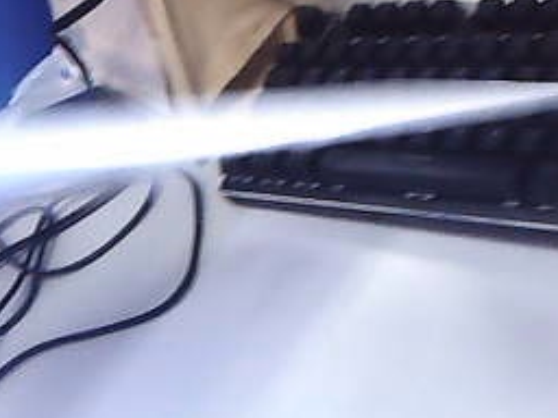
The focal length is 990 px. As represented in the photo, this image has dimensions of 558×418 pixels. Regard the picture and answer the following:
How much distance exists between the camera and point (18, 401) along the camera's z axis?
0.55 meters

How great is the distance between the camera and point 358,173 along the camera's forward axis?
504 mm

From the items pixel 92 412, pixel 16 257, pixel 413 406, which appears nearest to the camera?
pixel 413 406

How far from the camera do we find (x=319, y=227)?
1.763 feet

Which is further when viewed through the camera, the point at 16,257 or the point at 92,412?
the point at 16,257

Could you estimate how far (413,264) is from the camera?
1.614ft

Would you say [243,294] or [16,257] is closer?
[243,294]

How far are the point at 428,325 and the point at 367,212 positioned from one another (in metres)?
0.07

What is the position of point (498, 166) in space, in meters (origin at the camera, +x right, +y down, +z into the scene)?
(0.101, -0.020, 0.458)

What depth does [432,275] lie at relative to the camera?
1.581ft

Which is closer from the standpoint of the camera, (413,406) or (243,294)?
(413,406)

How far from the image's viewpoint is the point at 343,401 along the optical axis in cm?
45.5

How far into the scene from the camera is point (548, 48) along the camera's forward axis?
1.587 ft

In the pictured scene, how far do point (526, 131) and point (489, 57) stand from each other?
58mm

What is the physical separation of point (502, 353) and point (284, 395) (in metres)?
0.10

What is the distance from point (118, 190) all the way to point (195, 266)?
0.11m

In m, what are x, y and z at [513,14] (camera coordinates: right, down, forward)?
(0.122, -0.101, 0.510)

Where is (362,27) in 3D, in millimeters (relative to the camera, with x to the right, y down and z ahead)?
(49, -106, 570)

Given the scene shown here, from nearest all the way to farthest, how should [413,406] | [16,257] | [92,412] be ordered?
[413,406] → [92,412] → [16,257]

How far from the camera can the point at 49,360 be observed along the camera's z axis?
56.1cm

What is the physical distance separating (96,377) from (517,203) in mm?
241

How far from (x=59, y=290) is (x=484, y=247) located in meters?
0.26

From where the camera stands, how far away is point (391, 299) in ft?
1.58
